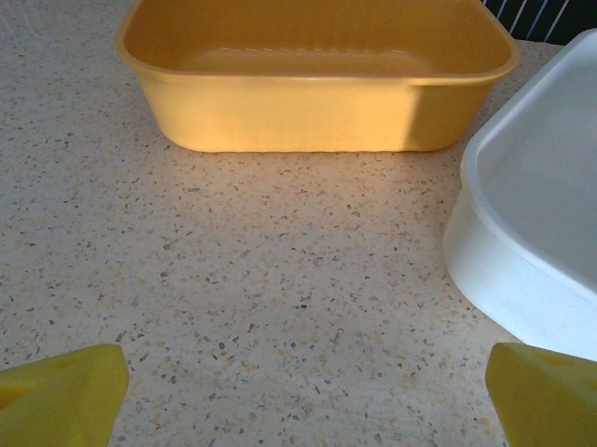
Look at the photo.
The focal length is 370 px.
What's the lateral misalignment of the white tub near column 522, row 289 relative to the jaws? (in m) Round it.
Right: 0.09 m.
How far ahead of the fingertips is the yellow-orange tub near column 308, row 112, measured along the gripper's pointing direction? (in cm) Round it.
About 15 cm.
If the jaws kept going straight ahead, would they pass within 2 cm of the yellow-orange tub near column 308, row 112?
No.
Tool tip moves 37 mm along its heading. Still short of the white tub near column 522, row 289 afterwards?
Yes.
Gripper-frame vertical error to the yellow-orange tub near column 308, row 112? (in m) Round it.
Up: 0.04 m.
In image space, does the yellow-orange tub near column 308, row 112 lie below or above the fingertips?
Above.
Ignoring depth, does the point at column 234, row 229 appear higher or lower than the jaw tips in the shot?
Higher.
